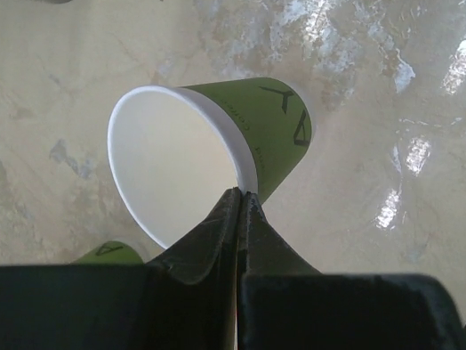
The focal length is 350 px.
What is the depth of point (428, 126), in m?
0.280
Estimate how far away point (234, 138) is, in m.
0.143
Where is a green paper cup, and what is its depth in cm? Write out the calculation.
Location: (182, 144)
Opposite edges: (116, 184), (301, 96)
Apparent size = √((301 − 116)² + (184 − 96)²) = 205 px
Actual size ≈ 11.8 cm
Depth = focal length × actual size ÷ apparent size = 350 × 11.8 ÷ 205 = 20.1 cm
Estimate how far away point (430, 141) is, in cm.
28.3
